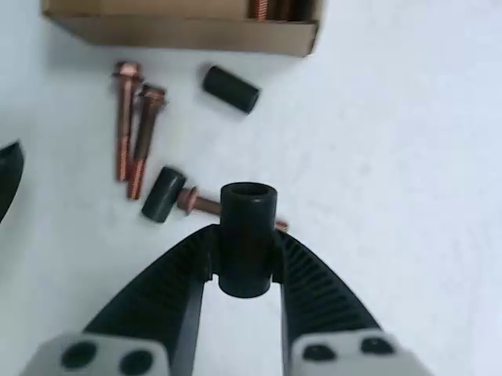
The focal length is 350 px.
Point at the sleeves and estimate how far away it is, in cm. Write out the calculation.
Pixel: (230, 89)
Edges: (204, 75), (256, 102)
Apparent size = √((256 − 204)² + (102 − 75)²) = 59 px
Real size ≈ 3.6 cm
Distance from the camera = focal length × real size / apparent size = 350 × 3.6 / 59 = 21.4 cm
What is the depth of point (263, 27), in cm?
19.2
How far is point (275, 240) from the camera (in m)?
0.127
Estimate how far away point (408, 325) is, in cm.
23.5
